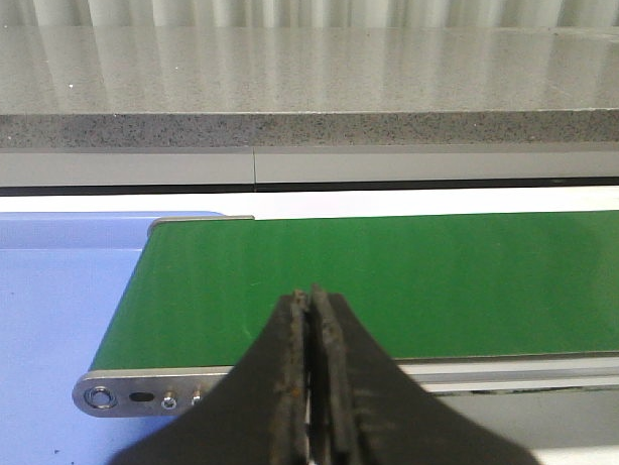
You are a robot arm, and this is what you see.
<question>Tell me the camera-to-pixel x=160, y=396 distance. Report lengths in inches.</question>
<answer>9.6</answer>
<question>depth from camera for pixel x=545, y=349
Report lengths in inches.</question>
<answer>10.2</answer>
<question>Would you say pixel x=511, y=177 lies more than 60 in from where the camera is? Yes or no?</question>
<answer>No.</answer>
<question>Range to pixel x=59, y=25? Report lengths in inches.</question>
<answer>38.9</answer>
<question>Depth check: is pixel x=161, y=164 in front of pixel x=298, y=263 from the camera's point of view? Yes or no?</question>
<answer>No.</answer>
